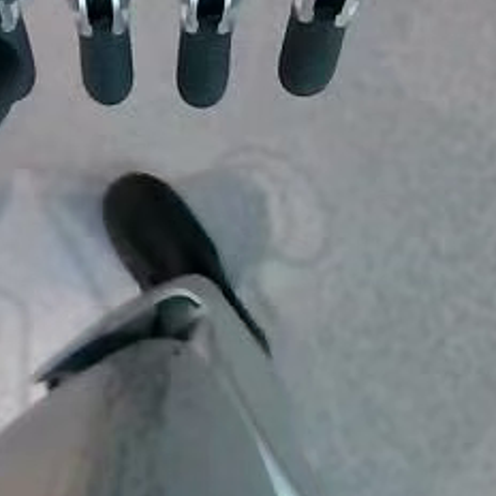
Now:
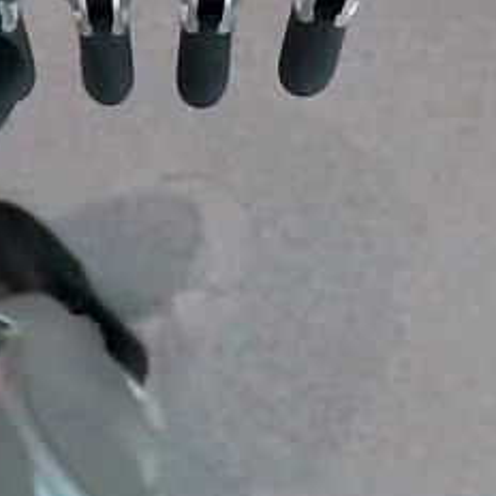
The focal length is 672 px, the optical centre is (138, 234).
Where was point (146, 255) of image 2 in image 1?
[282, 248]
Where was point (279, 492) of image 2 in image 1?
out of view
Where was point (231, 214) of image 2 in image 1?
[377, 216]
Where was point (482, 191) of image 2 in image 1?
out of view
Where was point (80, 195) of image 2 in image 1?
[221, 180]
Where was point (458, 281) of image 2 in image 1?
out of view
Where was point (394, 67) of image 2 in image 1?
out of view
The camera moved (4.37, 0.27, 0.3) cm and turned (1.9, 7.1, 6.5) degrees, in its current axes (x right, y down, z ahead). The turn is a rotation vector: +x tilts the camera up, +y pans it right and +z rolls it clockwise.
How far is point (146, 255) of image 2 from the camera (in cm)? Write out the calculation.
Match in image 1: (282, 248)
Lens distortion: small
With the camera's turn undone = (282, 248) rotated by (-1.9, -7.1, -6.5) degrees = (199, 258)
Shift in x = 199 - 146 = 53 px
Pixels from centre = 199 - 138 = 61 px
Depth = (focal length * move right - pixels from centre * move ahead) / shift = (672 * 4.37 - 61 * 0.3) / 53 = (2936.64 - 18.3) / 53 = 2918.34 / 53 = 55.1 cm
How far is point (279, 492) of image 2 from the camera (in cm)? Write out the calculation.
Match in image 1: out of view, so can't triangulate
Depth by eye ≈ 54.1 cm
